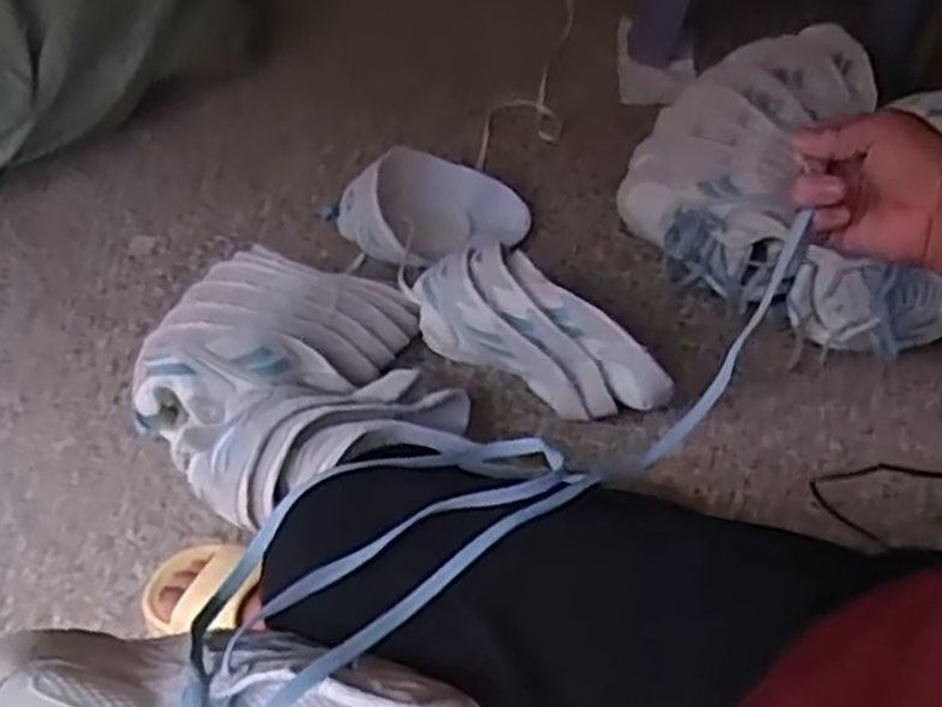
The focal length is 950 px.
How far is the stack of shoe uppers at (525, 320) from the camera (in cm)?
98.8
